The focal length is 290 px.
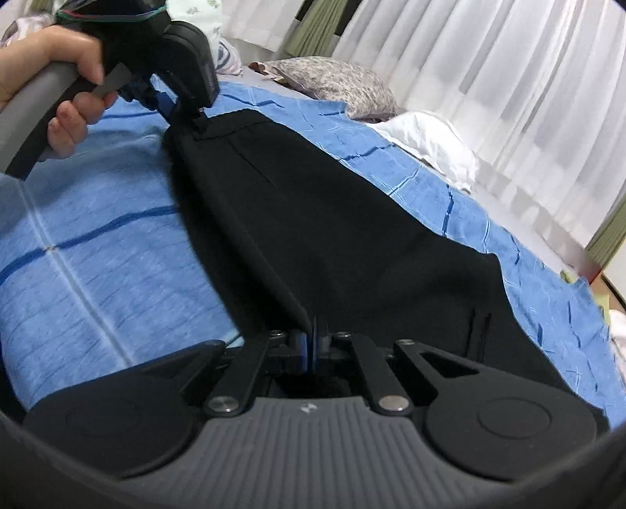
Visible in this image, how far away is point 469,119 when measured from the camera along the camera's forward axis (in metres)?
1.379

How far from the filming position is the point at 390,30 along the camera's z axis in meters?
1.373

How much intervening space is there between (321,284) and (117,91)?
219 mm

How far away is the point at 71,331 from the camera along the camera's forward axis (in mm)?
96

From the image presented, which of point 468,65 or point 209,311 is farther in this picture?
point 468,65

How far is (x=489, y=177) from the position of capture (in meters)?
1.476

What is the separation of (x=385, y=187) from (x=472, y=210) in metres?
0.307

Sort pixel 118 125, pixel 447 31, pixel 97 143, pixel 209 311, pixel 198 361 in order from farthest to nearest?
pixel 447 31, pixel 118 125, pixel 97 143, pixel 209 311, pixel 198 361

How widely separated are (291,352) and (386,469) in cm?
6.5

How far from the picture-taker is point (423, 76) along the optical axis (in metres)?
1.411

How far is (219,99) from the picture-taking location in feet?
1.353

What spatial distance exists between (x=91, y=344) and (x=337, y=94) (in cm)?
115.4

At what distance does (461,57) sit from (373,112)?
2.401 ft

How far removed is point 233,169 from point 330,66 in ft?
3.667

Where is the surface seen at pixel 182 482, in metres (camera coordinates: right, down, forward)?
(-0.021, 0.038, 0.033)

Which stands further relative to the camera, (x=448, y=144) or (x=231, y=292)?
(x=448, y=144)

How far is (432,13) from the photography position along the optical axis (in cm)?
120.0

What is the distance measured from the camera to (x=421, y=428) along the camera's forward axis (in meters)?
0.049

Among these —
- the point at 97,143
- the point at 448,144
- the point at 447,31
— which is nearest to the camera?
the point at 97,143

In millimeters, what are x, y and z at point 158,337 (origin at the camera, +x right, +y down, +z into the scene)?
(-72, 41, 119)

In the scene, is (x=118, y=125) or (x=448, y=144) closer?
(x=118, y=125)

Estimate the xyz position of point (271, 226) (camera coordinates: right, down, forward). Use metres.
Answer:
(-0.028, -0.016, 0.200)

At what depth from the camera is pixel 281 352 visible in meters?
0.097
